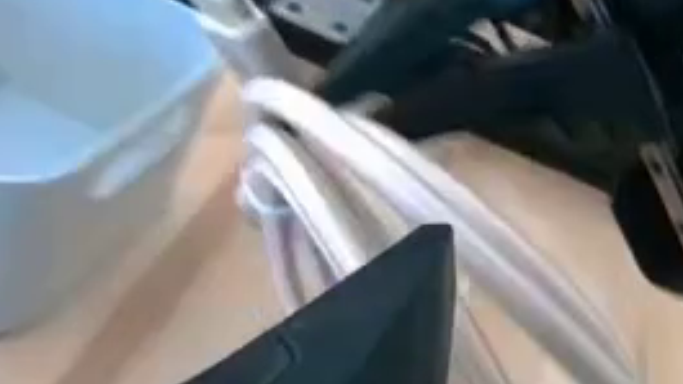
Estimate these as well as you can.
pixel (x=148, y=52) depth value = 39.2 cm
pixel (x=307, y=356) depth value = 7.5 cm
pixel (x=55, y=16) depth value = 40.4 cm
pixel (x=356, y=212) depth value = 16.7 cm
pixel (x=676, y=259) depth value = 21.7 cm
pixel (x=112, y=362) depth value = 33.7 cm
